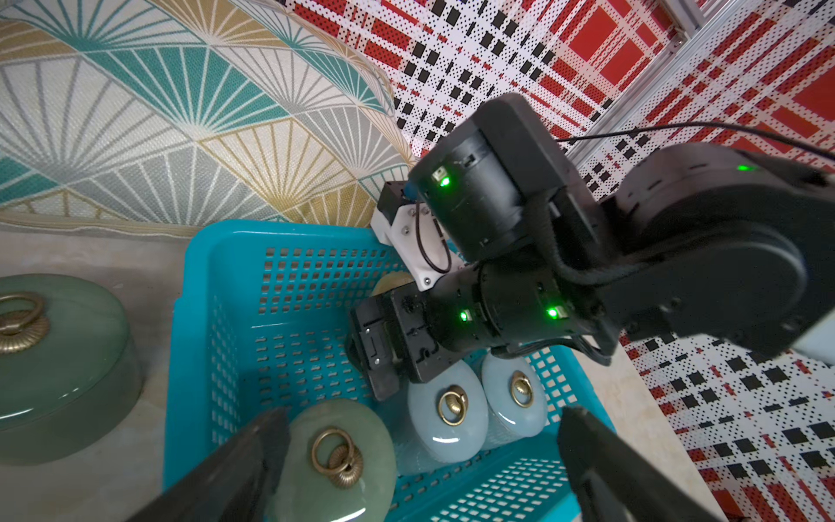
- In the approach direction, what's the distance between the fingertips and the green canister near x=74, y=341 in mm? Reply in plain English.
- The approach-axis offset between the TCP and the green canister near x=74, y=341 is 57 millimetres.
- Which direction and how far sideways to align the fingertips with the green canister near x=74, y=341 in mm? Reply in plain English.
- The sideways correction needed to align the end effector with the green canister near x=74, y=341 is 183 millimetres left.
